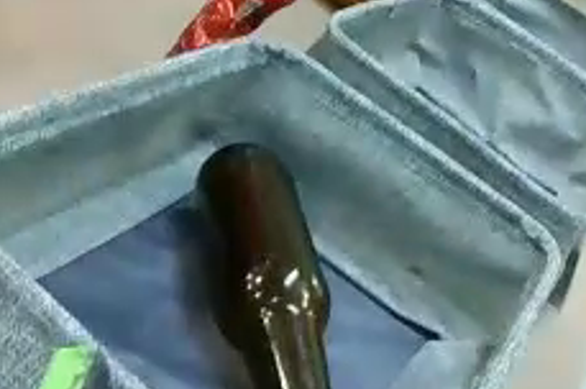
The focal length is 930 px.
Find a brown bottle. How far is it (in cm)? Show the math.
Position in the image: (269, 308)
Edges: (221, 328), (328, 294)
Apparent span = √((328 − 221)² + (328 − 294)²) = 112 px
Real span ≈ 5.2 cm
Depth = focal length × real span / apparent span = 930 × 5.2 / 112 = 43.2 cm
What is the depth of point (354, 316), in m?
0.496
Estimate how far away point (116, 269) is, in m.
0.448
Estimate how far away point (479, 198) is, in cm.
50.3
